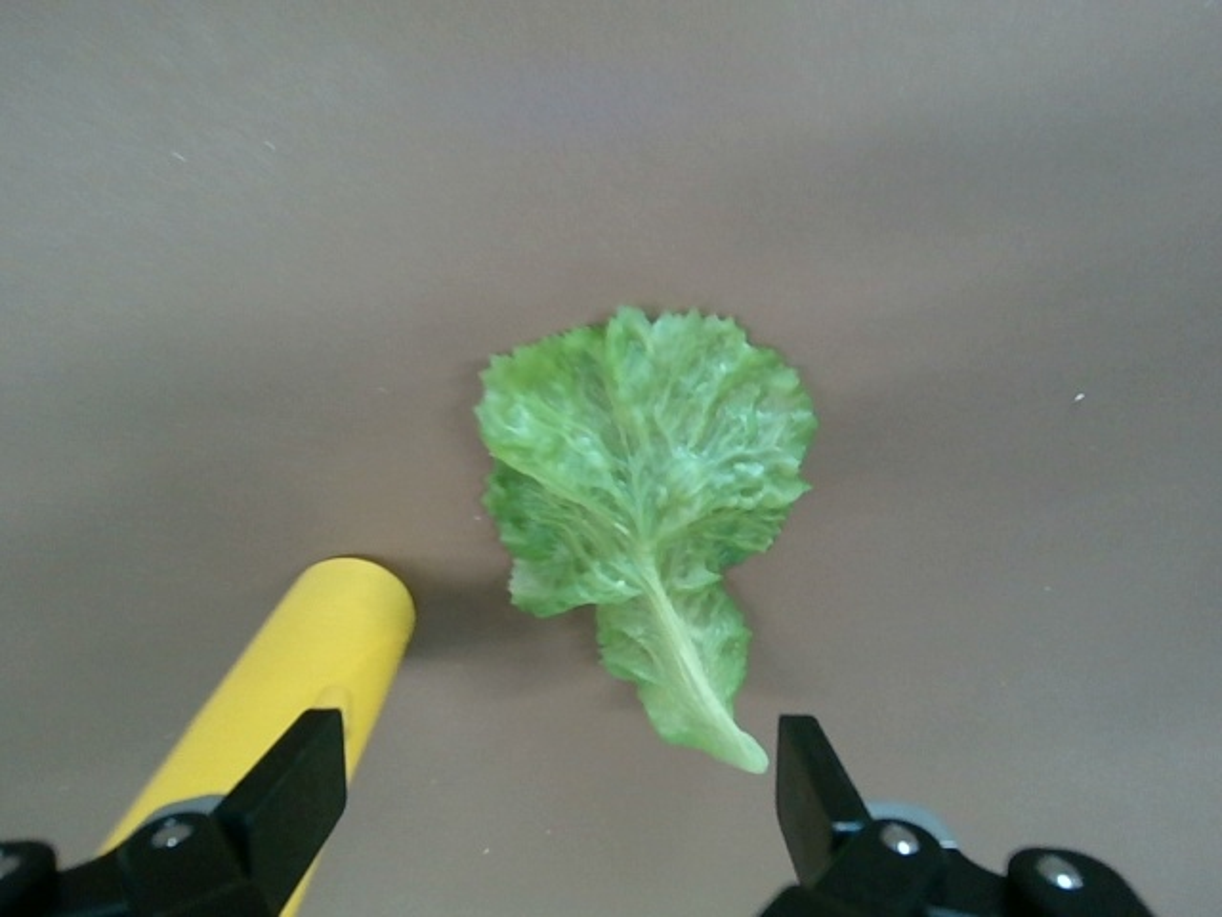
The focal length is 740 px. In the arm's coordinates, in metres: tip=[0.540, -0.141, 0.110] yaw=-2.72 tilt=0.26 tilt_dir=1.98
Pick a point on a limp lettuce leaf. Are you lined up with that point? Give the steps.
Limp lettuce leaf: at (646, 440)
Where the gripper would land: (581, 521)
Error right in the picture ≈ 0.022 m
Error up in the picture ≈ 0.033 m
Picture right, in the arm's axes = (cos(yaw), sin(yaw)) = (cos(-2.72), sin(-2.72)) = (-0.912, -0.409)
Picture up, in the arm's axes = (-sin(yaw), cos(yaw)) = (0.409, -0.912)
Move = error right × picture right + error up × picture up = 0.022 × (-0.912, -0.409) + 0.033 × (0.409, -0.912) = (-0.007, -0.039) m
Goal = tip + move = (0.540, -0.141) + (-0.007, -0.039) = (0.533, -0.180) m
Distance to move = √((-0.007)² + (-0.039)²) = 0.040 m
Lined up (within 0.02 m)? 0.040 ≥ 0.02, so no
